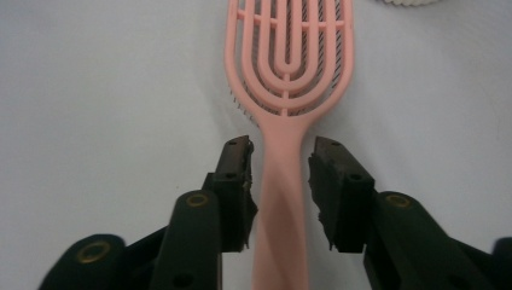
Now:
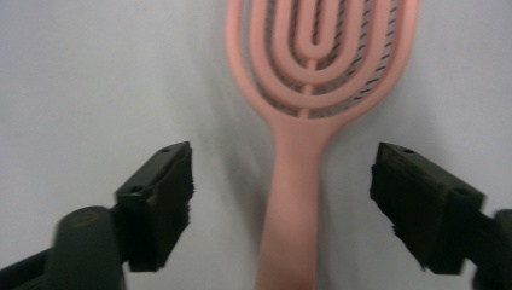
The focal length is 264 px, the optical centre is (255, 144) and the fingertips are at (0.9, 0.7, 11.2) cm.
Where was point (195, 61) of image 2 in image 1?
[200, 87]
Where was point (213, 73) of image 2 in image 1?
[214, 95]
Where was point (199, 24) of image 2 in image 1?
[203, 62]
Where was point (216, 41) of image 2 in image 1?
[216, 73]
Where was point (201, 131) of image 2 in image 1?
[207, 138]
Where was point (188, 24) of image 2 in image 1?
[195, 62]
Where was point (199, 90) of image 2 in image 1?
[205, 107]
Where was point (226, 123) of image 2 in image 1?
[225, 132]
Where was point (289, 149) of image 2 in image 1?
[276, 139]
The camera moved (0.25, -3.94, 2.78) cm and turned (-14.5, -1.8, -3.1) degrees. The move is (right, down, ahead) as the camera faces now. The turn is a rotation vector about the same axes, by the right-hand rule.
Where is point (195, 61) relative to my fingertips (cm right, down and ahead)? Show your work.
Same point in image 1: (200, 87)
Lens distortion: small
Corrected for the turn = (200, 87) rotated by (14.5, 1.8, 3.1) degrees = (209, 9)
Shift in y = 9 - 61 = -52 px
Pixels from centre = 9 - 144 = -135 px
Depth = (focal length * move down - pixels from centre * move ahead) / shift = (264 * (-3.94) - (-135) * 2.78) / (-52) = (-1040.16 - (-375.3)) / (-52) = -664.86 / (-52) = 12.8 cm
Right of the camera = (x - centre x) * depth / focal length = (195 - 255) * 12.8 / 264 = -2.9 cm
Down from the camera = (y - centre y) * depth / focal length = (61 - 144) * 12.8 / 264 = -4.0 cm
From the fingertips = (right, down, depth) - fingertips = (-2.9, -4.0, 12.8) - (0.9, 0.7, 11.2) = (-3.8, -4.7, 1.6) cm
Would closing now pinch that exact spot? no
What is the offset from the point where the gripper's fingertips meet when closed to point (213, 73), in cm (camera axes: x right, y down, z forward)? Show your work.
Same point in image 1: (214, 95)
Lens distortion: small
Corrected for the turn = (214, 95) rotated by (14.5, 1.8, 3.1) degrees = (224, 19)
Shift in y = 19 - 73 = -54 px
Pixels from centre = 19 - 144 = -125 px
Depth = (focal length * move down - pixels from centre * move ahead) / shift = (264 * (-3.94) - (-125) * 2.78) / (-54) = (-1040.16 - (-347.5)) / (-54) = -692.66 / (-54) = 12.8 cm
Right of the camera = (x - centre x) * depth / focal length = (213 - 255) * 12.8 / 264 = -2.0 cm
Down from the camera = (y - centre y) * depth / focal length = (73 - 144) * 12.8 / 264 = -3.4 cm
From the fingertips = (right, down, depth) - fingertips = (-2.0, -3.4, 12.8) - (0.9, 0.7, 11.2) = (-2.9, -4.1, 1.6) cm
Would closing now pinch that exact spot? no
